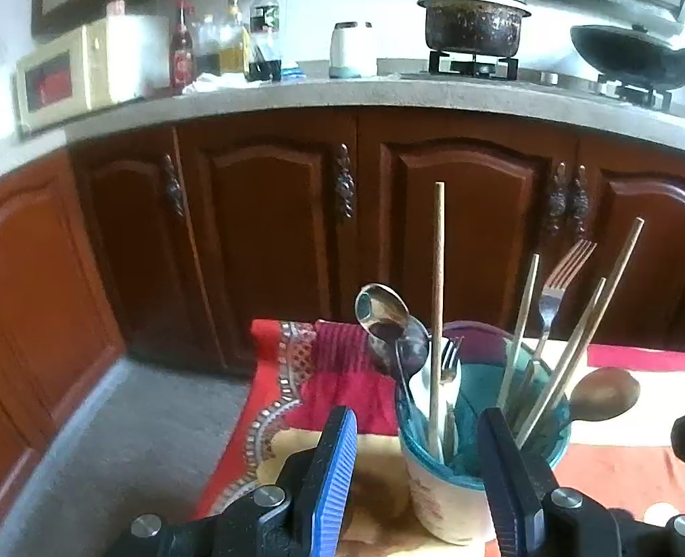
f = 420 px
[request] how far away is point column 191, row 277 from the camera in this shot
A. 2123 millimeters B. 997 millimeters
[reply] B
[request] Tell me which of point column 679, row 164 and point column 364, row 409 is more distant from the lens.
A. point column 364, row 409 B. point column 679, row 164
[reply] B
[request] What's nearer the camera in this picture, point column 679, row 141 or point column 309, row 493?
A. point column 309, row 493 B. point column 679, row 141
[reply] A
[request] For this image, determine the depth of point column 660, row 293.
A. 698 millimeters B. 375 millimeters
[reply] A
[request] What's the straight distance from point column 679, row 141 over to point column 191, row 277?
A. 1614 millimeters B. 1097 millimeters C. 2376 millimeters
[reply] B
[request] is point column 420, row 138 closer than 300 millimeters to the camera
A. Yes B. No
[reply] B
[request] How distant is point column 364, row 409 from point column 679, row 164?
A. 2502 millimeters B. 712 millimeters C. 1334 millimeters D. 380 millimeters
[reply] B
